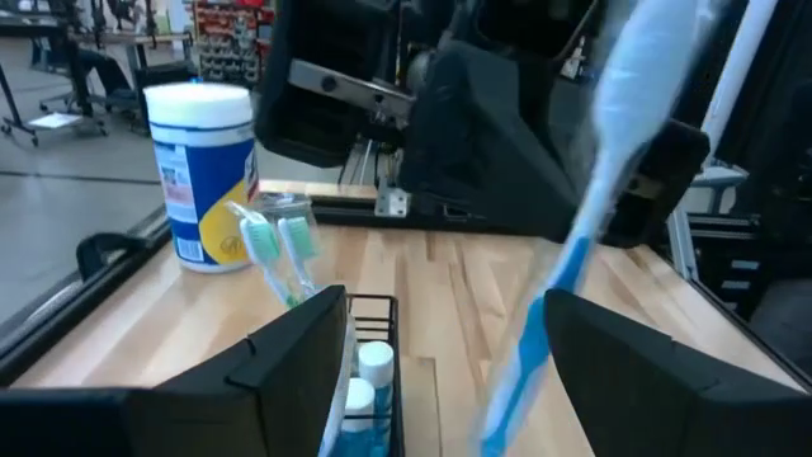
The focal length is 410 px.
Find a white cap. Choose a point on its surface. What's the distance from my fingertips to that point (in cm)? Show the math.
Where the fingertips would meet: pixel (447, 304), depth ≈ 11.0 cm
White cap: pixel (376, 354), depth ≈ 34.5 cm
Forward = object depth − fingertip depth = 34.5 − 11.0 = 23.5 cm
Right of the fingertips ≈ -3.8 cm
Down from the fingertips ≈ 8.3 cm
Straight-line distance = √(forward² + right² + down²) = √(23.5² + (-3.8)² + 8.3²) = 25.2 cm
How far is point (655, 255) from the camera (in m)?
0.68
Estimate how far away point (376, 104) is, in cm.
17.4
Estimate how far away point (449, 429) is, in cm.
36.9
